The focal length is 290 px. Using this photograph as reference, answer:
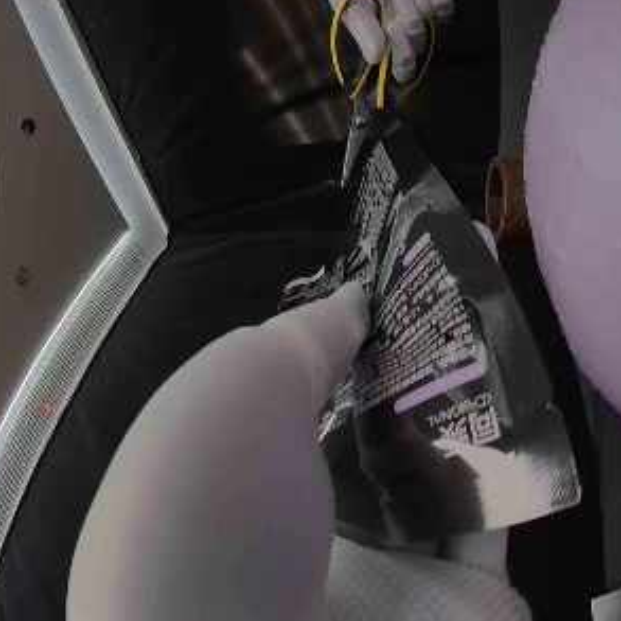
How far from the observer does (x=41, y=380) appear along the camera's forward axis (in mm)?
941

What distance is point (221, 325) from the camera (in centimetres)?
100.2

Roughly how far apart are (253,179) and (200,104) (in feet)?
1.228

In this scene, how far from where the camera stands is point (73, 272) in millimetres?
1105

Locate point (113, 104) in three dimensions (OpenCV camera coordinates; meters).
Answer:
(-0.970, -0.914, 1.174)

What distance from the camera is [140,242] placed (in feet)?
4.712

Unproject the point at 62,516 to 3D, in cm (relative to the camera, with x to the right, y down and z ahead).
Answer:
(-92.8, 57.0, 68.8)

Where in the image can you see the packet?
(437,374)

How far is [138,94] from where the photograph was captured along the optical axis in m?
1.156

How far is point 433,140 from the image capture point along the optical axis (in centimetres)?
104.3

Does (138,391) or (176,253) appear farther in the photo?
(176,253)

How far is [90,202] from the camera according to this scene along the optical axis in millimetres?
1155

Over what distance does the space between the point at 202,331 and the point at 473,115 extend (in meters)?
1.218

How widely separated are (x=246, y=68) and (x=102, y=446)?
1313 mm

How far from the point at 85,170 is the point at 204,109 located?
0.630 m

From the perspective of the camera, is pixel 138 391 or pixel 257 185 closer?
pixel 138 391

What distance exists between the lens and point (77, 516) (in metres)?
0.677
